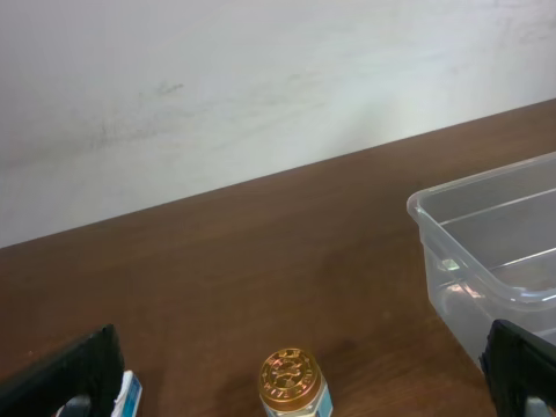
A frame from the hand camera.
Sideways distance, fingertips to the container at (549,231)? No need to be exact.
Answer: It comes to 22 cm to the right.
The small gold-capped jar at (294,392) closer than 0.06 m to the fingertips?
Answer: no
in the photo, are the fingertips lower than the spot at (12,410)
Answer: No.
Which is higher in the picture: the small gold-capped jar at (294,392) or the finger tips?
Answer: The finger tips are higher in the picture.
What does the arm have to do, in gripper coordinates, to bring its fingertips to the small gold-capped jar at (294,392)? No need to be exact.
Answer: Move 1 cm to the left, 12 cm down and 8 cm forward.
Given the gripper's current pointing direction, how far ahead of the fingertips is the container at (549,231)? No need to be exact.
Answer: 22 cm forward.
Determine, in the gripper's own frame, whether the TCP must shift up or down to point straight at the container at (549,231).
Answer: In gripper coordinates, the vertical direction toward the container at (549,231) is down.
